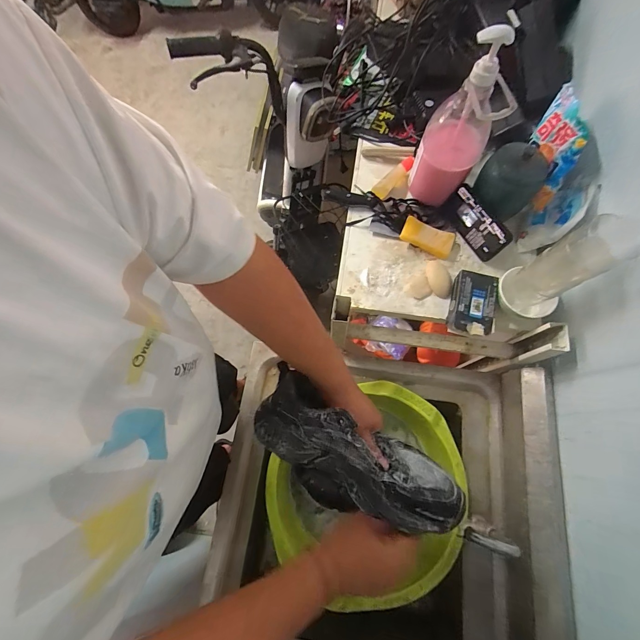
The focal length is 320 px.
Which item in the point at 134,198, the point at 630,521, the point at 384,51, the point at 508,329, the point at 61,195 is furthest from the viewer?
the point at 384,51

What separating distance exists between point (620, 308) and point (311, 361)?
17.64 inches

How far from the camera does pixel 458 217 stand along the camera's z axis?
660 millimetres

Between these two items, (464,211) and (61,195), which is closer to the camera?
(61,195)

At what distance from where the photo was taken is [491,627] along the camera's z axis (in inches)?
22.44

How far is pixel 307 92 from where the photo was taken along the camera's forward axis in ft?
2.847

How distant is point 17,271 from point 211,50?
0.796 meters

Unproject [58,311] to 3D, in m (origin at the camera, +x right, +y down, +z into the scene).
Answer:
(-0.156, -0.005, 0.195)

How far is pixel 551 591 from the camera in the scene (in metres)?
0.487

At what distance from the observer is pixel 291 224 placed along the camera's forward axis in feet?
3.940

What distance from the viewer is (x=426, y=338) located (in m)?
0.660

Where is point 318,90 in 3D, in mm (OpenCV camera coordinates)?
(-3, -630, 884)

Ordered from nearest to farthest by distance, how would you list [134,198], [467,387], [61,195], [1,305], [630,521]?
[1,305]
[61,195]
[134,198]
[630,521]
[467,387]

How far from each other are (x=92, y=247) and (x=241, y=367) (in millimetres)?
1359

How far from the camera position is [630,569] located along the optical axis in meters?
0.423

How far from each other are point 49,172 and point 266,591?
16.92 inches

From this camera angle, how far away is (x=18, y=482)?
0.175m

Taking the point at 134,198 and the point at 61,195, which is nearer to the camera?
the point at 61,195

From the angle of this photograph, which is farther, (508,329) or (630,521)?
(508,329)

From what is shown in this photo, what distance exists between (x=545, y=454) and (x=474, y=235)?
0.419m

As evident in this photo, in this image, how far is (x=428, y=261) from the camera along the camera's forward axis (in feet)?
2.152

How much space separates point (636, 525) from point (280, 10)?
2.846 m

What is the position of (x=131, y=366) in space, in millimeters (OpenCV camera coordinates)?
(-155, 39, 269)
